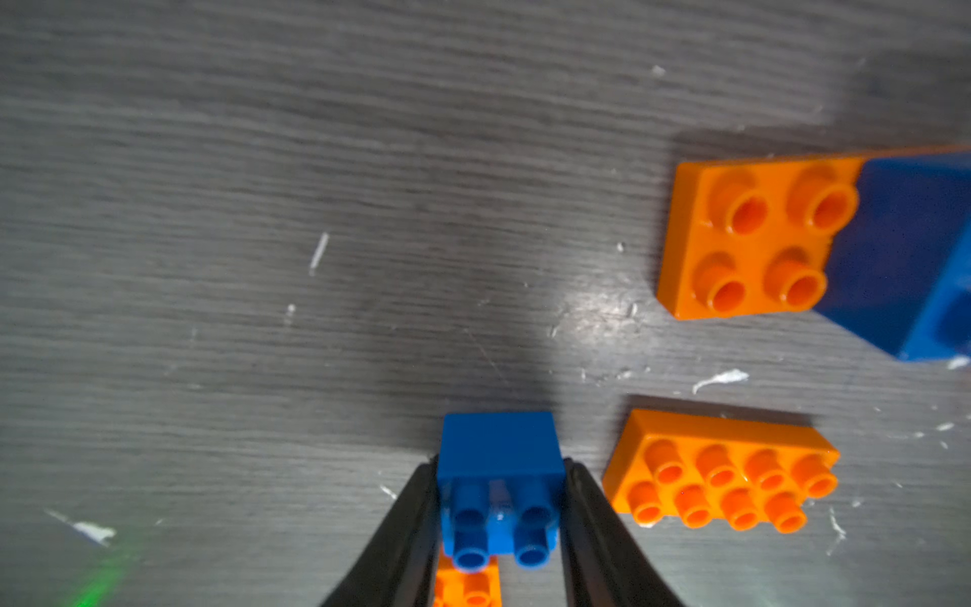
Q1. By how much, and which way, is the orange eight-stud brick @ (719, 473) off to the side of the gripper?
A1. right: 2.6 in

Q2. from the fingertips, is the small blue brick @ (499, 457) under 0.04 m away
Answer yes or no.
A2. yes

